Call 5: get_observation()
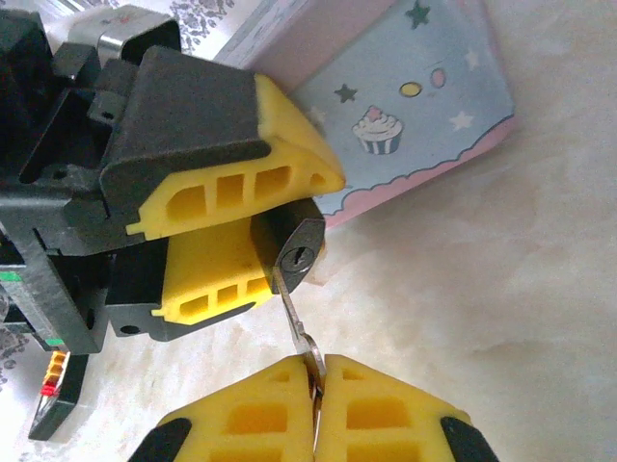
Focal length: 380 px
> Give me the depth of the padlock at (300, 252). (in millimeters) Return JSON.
{"value_mm": 114}
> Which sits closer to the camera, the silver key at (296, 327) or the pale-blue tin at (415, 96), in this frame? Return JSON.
{"value": "silver key"}
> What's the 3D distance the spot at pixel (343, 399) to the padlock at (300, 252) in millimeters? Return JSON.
{"value_mm": 51}
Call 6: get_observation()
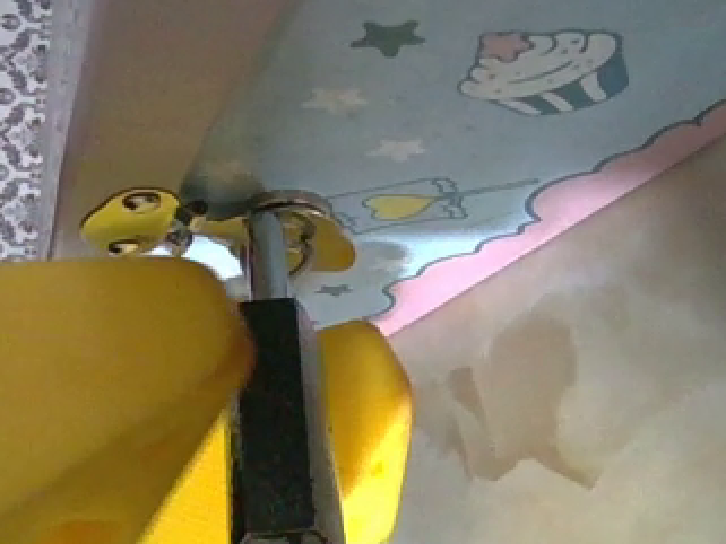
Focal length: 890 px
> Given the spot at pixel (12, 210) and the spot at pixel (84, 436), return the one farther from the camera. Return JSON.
{"value": "spot at pixel (12, 210)"}
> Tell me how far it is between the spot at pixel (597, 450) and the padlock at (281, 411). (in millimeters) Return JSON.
{"value_mm": 53}
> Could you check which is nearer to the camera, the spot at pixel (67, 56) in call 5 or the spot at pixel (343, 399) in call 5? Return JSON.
{"value": "spot at pixel (343, 399) in call 5"}
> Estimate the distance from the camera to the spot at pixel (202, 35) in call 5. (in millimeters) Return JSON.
{"value_mm": 650}
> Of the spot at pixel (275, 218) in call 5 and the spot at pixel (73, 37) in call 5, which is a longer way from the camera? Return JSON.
{"value": "spot at pixel (73, 37) in call 5"}
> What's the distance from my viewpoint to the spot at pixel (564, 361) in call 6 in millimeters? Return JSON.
{"value_mm": 137}
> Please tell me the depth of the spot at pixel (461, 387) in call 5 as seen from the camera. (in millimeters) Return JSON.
{"value_mm": 114}
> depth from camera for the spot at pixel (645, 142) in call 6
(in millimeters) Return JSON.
{"value_mm": 112}
